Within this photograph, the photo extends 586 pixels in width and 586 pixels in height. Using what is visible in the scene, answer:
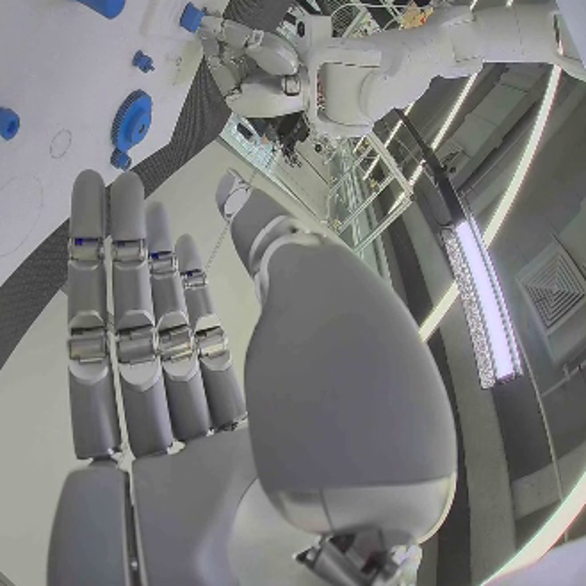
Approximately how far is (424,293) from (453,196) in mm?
2269

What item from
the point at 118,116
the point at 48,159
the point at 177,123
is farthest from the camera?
the point at 177,123

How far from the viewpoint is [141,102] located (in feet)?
0.65

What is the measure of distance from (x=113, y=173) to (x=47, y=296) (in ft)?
0.55

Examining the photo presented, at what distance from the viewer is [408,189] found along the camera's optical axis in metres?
1.33

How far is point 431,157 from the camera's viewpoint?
667 mm

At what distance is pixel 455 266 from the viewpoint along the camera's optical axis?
60.1cm

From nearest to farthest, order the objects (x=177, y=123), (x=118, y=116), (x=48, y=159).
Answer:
(x=48, y=159)
(x=118, y=116)
(x=177, y=123)

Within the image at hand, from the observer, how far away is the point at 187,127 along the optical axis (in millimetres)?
424

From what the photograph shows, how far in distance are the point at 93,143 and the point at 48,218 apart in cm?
7.8

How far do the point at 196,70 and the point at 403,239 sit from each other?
3127 mm

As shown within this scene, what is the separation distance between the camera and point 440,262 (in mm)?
2496

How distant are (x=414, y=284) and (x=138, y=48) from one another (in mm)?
3020

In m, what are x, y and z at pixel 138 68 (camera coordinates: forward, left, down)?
(0.170, 0.152, -0.189)

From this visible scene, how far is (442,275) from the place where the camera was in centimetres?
245.5

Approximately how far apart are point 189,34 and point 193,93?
15.6cm

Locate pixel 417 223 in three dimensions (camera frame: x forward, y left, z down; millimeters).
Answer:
(2882, -1631, -699)

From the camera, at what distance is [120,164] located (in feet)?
0.73

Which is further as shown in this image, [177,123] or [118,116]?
[177,123]

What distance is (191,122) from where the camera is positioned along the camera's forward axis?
1.386 feet

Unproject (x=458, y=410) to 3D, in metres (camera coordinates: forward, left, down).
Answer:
(2.063, -1.709, 0.940)
